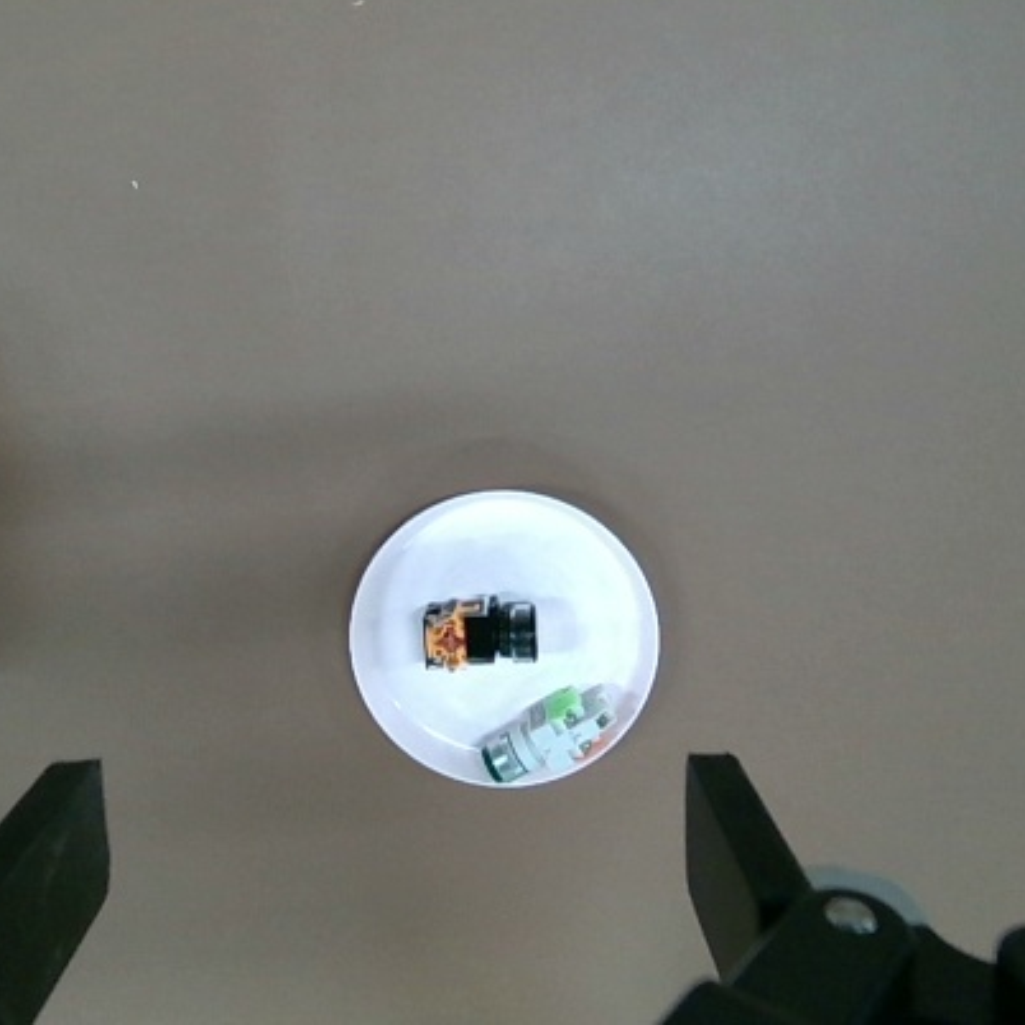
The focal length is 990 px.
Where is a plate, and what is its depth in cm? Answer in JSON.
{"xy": [495, 541], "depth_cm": 59.6}
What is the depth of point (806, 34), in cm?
55.2
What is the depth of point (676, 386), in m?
0.581
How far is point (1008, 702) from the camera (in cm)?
59.6
